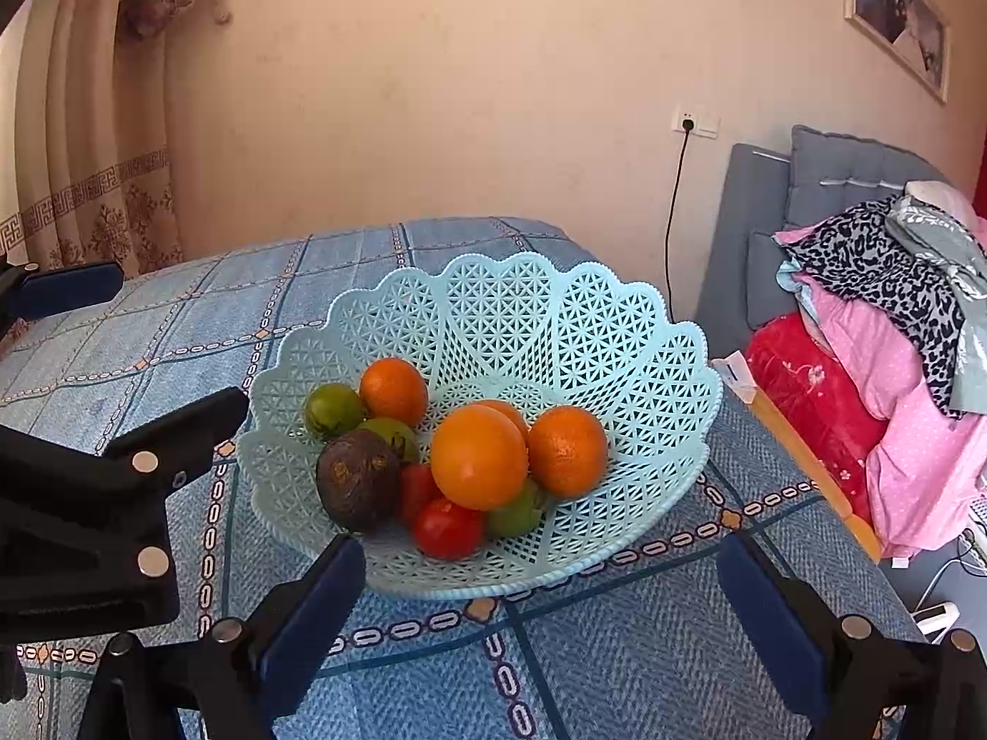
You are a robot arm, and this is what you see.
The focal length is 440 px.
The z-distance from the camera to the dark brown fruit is 16 centimeters.
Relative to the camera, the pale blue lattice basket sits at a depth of 27 centimeters.
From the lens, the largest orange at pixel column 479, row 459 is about 15 centimeters away.
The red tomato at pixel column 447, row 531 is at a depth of 15 centimeters.
